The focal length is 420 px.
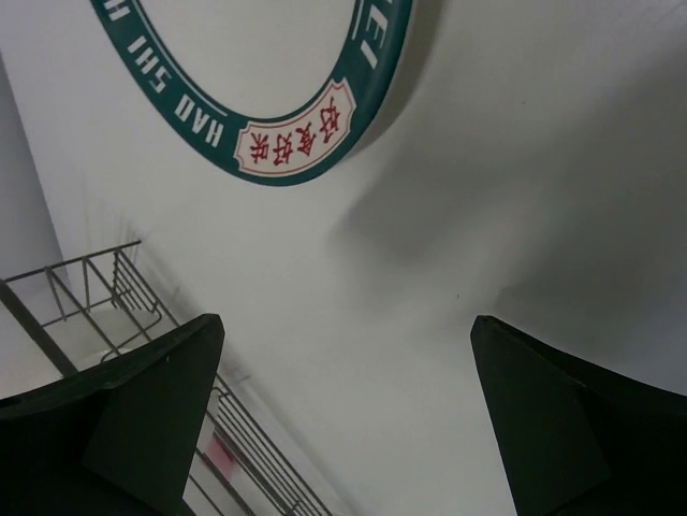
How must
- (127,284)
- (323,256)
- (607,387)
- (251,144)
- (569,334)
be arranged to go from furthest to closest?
(127,284)
(323,256)
(251,144)
(569,334)
(607,387)

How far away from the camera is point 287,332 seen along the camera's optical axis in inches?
11.57

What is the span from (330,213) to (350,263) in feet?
0.088

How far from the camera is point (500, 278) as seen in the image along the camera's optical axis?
14.8 centimetres

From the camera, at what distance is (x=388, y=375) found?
235 mm

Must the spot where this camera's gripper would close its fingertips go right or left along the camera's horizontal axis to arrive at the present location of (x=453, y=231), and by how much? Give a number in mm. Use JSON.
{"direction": "right", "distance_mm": 39}

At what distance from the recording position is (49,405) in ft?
0.230

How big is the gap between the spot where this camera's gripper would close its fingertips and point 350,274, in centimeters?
5.9

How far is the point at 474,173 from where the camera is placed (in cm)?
13.3

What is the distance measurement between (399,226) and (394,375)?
3.89 inches

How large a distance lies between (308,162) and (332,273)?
0.074 metres

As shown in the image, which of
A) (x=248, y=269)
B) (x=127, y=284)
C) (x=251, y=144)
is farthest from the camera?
(x=127, y=284)

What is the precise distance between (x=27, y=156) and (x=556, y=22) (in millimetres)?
681

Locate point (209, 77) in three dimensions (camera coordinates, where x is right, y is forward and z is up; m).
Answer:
(-0.065, 0.192, 0.085)

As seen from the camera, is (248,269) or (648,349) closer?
(648,349)

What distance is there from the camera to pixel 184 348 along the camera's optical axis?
11.5cm

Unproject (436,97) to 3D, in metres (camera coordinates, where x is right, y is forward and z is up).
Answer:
(0.026, 0.127, 0.050)

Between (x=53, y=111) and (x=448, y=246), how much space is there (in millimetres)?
400

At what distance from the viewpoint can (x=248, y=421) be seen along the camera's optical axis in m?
0.511

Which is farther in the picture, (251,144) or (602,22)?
(251,144)

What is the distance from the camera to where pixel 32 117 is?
43.5 centimetres

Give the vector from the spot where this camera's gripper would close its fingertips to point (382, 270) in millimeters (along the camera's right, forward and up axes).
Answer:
(17, 39, 18)

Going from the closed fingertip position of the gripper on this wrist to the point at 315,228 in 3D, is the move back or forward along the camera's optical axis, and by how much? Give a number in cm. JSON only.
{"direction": "forward", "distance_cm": 5.6}

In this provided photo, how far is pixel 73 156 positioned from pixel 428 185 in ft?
1.328

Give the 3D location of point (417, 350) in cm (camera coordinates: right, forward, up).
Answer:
(3.2, 20.4, -4.2)

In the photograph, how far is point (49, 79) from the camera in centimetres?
33.9

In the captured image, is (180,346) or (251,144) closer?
(180,346)
